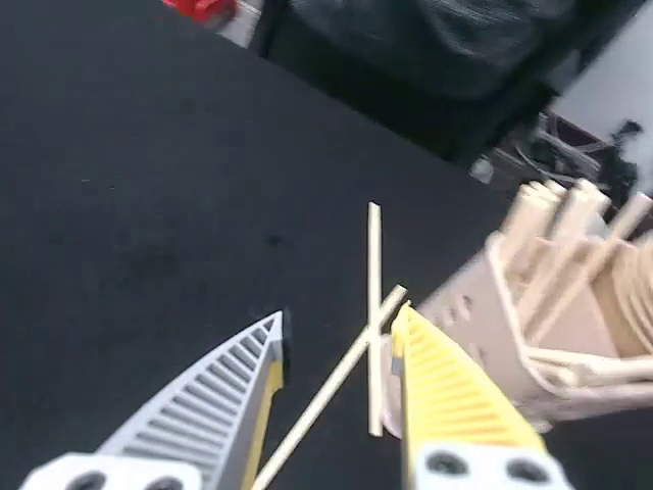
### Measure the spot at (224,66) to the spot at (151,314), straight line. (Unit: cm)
25.3cm

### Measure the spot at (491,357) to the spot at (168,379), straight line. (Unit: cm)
19.7cm

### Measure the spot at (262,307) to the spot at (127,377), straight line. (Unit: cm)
9.9cm

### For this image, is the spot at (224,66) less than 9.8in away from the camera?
Nope

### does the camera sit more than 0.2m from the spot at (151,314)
Yep

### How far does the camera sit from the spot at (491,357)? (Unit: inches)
9.0in

